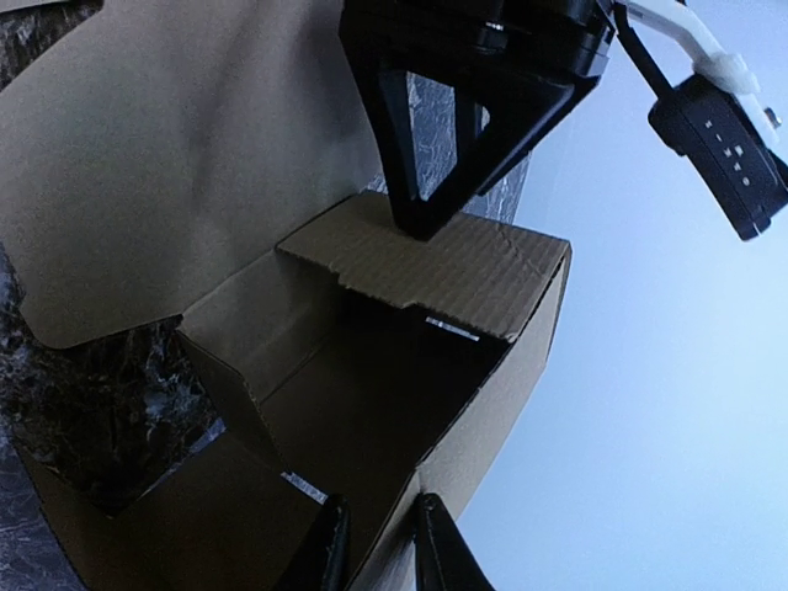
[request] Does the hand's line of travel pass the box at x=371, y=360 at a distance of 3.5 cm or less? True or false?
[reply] true
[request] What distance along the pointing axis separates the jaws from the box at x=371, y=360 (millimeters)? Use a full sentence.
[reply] Projected onto the approach axis, the distance from the fingertips to the box at x=371, y=360 comes to 92 mm.
